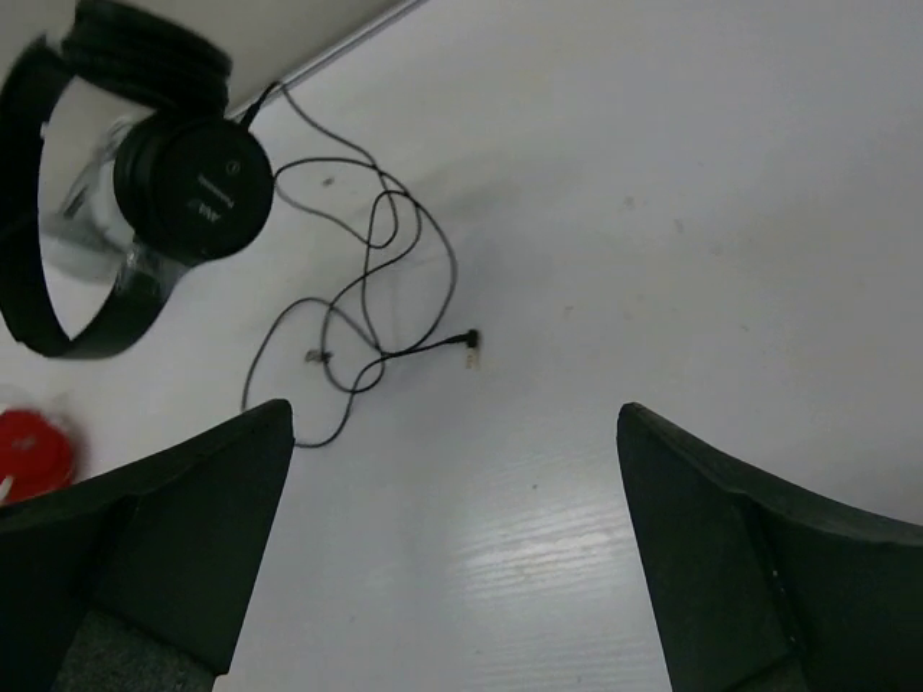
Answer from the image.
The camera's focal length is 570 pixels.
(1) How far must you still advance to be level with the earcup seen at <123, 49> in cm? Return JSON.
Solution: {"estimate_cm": 16.7}
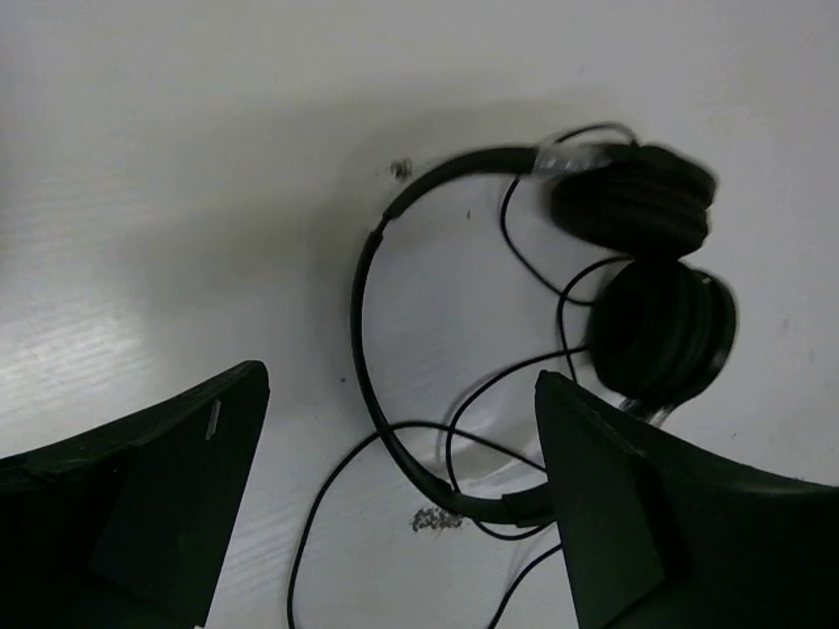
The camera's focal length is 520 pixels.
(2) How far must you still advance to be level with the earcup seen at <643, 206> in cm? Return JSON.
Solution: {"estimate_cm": 8.3}
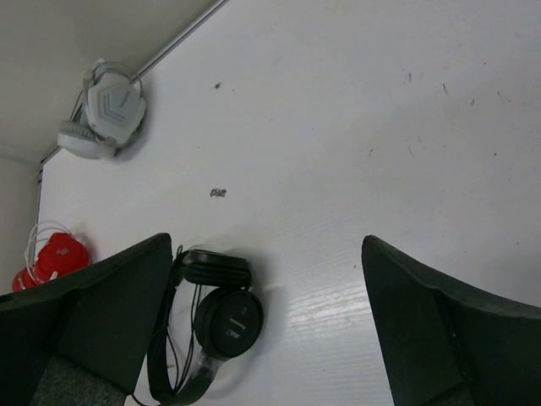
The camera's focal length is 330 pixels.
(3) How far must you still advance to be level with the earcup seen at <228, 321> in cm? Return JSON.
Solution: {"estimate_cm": 3.6}
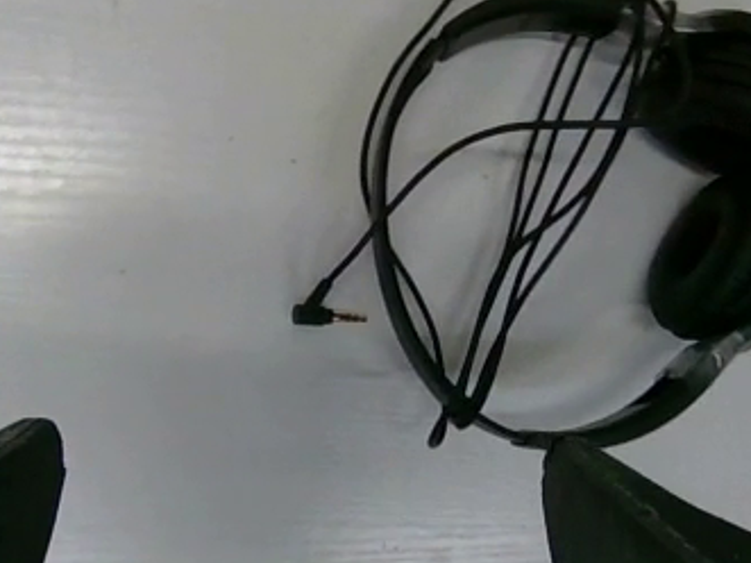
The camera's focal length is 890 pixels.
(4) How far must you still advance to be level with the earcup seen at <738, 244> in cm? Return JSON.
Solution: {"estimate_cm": 14.1}
